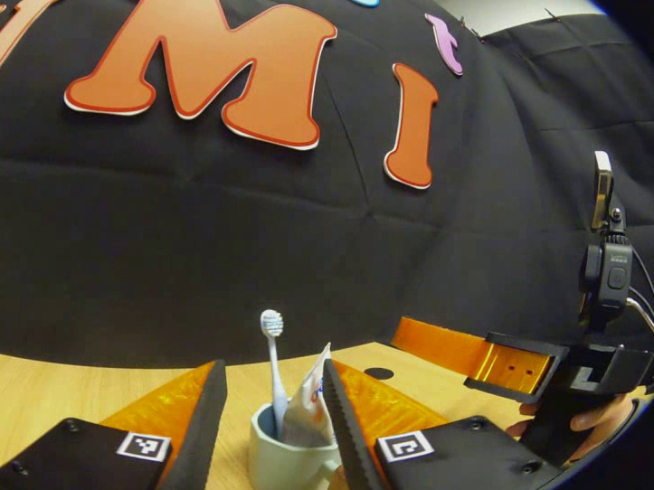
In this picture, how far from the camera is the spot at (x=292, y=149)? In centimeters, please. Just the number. 41.6
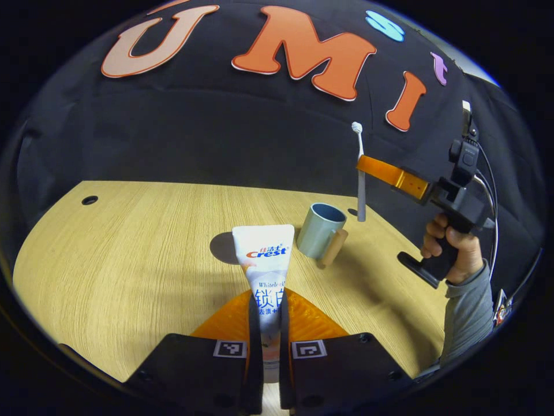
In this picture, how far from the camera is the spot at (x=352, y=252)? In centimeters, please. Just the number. 43.1
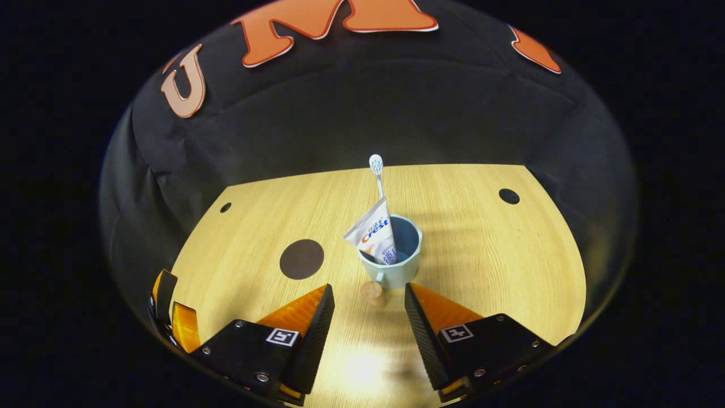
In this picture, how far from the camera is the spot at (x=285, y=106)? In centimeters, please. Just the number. 31.7
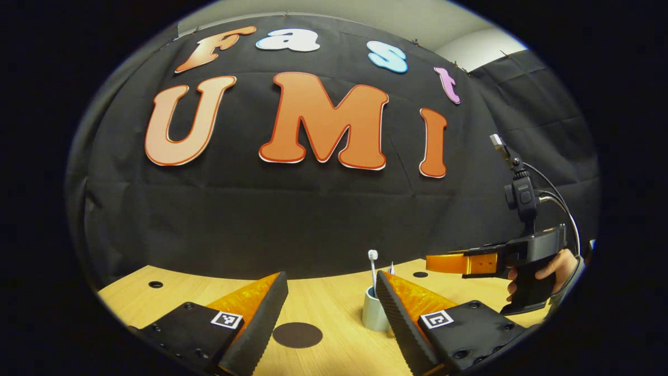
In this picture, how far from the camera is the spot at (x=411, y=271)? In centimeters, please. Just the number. 59.2
